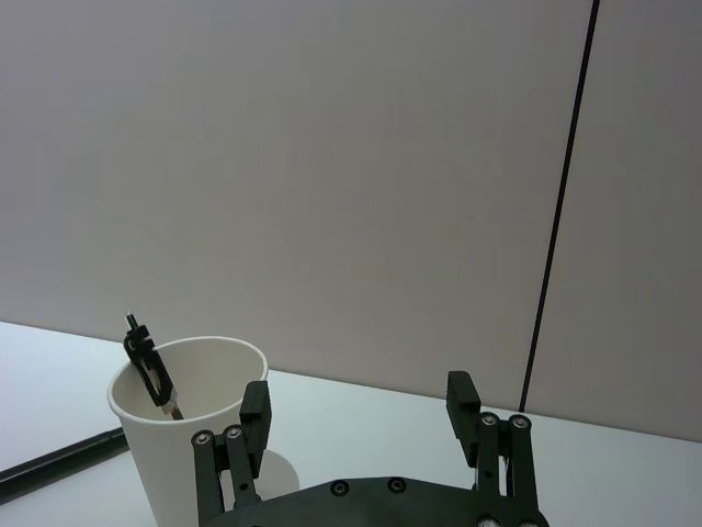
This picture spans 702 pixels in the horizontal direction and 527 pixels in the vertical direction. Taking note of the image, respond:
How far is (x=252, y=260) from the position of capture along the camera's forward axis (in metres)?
0.430

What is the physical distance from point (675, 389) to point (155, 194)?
19.94 inches

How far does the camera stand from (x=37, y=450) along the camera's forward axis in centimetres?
36.2

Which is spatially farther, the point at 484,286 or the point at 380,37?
the point at 484,286

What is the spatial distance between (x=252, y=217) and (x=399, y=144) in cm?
15.6

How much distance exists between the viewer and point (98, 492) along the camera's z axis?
32.3 cm

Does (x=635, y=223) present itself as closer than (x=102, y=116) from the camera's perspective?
Yes

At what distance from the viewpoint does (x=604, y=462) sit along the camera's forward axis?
1.156 ft

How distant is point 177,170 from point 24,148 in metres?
0.186

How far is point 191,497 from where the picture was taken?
23.9 centimetres

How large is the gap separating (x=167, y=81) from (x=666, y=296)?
0.452m

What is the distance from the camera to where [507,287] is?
1.204ft

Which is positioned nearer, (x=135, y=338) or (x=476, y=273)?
(x=135, y=338)

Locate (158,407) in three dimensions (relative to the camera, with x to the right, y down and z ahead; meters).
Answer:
(-0.122, 0.093, 0.276)

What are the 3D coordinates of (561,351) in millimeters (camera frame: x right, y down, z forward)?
(186, 77, 376)

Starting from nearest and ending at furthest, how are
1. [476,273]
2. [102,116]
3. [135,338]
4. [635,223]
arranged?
[135,338] < [635,223] < [476,273] < [102,116]

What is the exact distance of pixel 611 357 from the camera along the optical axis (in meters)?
0.366

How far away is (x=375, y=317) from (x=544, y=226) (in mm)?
170

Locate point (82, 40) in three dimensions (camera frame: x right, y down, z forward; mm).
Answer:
(-241, -203, 389)

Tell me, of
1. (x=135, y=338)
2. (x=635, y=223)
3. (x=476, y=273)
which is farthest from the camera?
(x=476, y=273)

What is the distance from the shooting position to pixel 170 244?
1.480 ft

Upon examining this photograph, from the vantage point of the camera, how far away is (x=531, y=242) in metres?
0.346

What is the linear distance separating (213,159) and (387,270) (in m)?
0.191
